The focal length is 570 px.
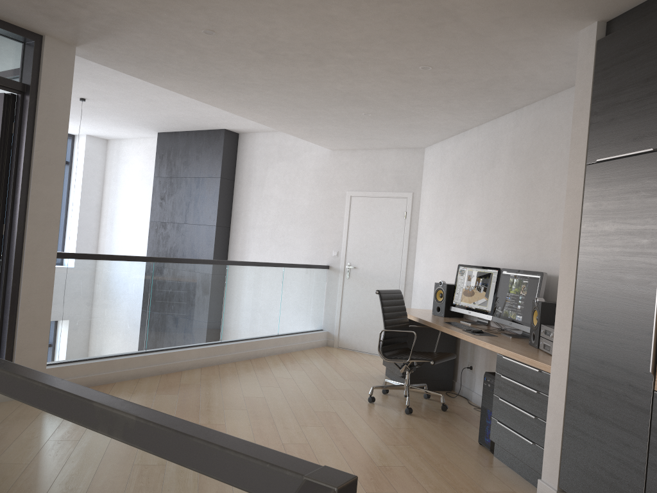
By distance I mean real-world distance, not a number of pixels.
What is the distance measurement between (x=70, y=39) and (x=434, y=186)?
164 inches

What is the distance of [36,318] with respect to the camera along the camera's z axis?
4.30 meters

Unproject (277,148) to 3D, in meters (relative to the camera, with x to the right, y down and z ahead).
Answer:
(-0.76, -1.45, 8.45)

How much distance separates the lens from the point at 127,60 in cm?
463

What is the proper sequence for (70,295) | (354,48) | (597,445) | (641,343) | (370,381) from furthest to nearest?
(370,381) > (70,295) > (354,48) > (597,445) > (641,343)

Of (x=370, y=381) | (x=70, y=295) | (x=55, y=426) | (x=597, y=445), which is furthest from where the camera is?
(x=370, y=381)

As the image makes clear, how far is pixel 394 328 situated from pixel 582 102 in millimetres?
2588

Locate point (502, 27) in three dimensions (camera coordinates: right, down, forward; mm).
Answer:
(1025, -1289, 3347)

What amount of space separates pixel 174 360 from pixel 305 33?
333 centimetres

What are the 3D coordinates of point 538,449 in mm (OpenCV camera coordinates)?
(1233, 1191, 3338)

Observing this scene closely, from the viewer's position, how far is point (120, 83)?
6513mm

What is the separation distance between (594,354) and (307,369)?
3680 mm

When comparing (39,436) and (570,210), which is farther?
(570,210)

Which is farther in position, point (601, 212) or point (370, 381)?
point (370, 381)

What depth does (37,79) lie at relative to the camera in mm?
4211

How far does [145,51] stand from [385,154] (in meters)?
3.79

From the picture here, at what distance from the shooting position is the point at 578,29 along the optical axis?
3.29 m

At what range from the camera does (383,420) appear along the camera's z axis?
450 cm

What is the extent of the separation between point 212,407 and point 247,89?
2.80m

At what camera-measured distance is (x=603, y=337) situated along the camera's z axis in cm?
289

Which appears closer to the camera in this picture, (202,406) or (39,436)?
(39,436)

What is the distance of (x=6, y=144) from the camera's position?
166 inches

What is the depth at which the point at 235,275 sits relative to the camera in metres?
6.28
